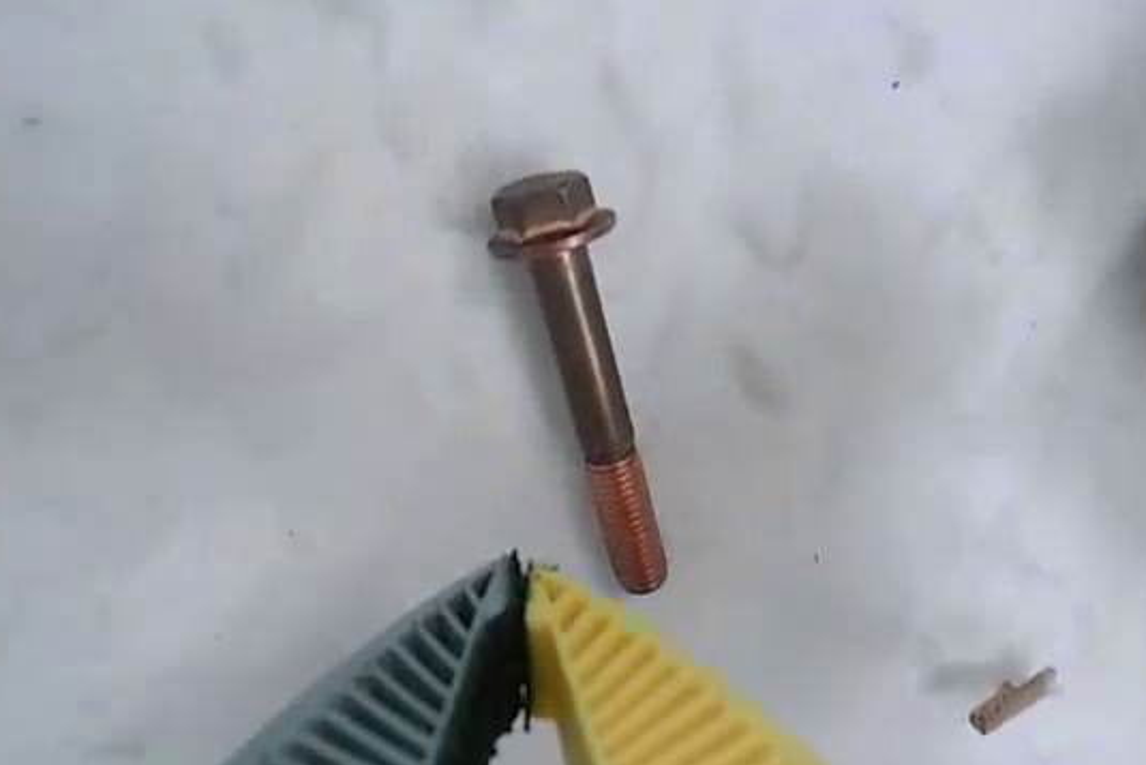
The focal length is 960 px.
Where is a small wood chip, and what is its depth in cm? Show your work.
Location: (1009, 699)
Edge pixels: (971, 725), (1055, 669)
Size in the image = sqrt((1055 - 971)^2 + (725 - 669)^2) = 101 px
Actual size ≈ 2.0 cm
Distance = focal length * actual size / size in the image = 960 * 2.0 / 101 = 19.0 cm
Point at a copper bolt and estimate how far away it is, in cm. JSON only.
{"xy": [581, 373], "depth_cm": 16.6}
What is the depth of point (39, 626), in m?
0.18
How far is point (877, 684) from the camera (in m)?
0.20
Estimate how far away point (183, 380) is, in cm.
17.3
